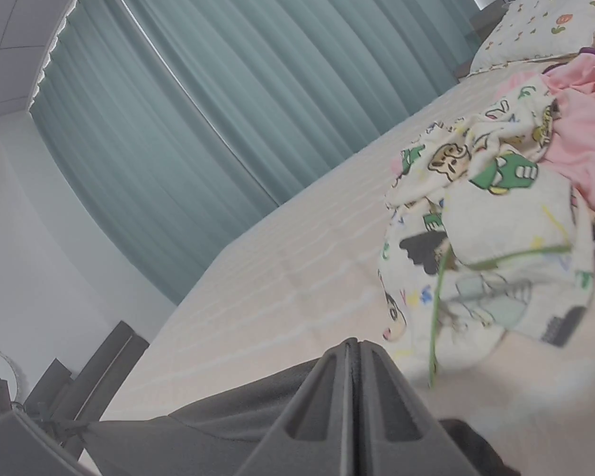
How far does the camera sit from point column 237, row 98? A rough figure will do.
130 cm
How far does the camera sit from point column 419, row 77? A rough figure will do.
105 cm
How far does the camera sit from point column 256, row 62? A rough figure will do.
118 cm
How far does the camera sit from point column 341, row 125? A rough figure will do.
126 cm
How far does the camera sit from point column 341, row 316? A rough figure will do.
26 cm
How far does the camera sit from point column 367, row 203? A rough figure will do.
45 cm
